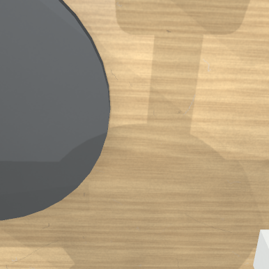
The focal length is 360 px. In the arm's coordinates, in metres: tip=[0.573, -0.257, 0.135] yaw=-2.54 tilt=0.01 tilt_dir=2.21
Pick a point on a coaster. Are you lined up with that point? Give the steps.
Coaster: at (6, 90)
Spot straight below the gripper: (107, 172)
Error right in the image ≈ -0.033 m
Error up in the image ≈ 0.033 m
Image right, in the arm's axes = (cos(yaw), sin(yaw)) = (cos(-2.54), sin(-2.54)) = (-0.824, -0.566)
Image up, in the arm's axes = (-sin(yaw), cos(yaw)) = (0.566, -0.824)
Move = error right × image right + error up × image up = -0.033 × (-0.824, -0.566) + 0.033 × (0.566, -0.824) = (0.046, -0.009) m
New position = tip + move = (0.573, -0.257) + (0.046, -0.009) = (0.619, -0.266) m
Distance to move = √(0.046² + (-0.009)²) = 0.047 m
Lined up (within 0.02 m)? 0.047 ≥ 0.02, so no
